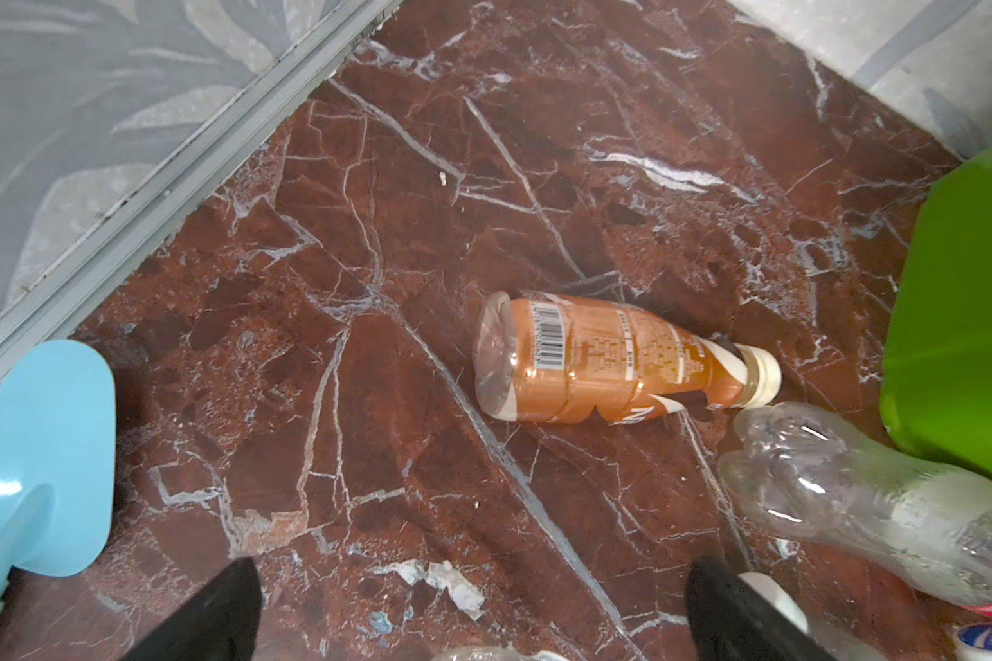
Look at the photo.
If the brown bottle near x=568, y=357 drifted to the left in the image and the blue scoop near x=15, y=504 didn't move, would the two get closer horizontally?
yes
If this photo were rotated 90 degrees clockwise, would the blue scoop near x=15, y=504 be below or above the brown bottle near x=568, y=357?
above
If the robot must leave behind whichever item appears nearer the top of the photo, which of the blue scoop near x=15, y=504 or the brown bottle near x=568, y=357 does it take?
the blue scoop
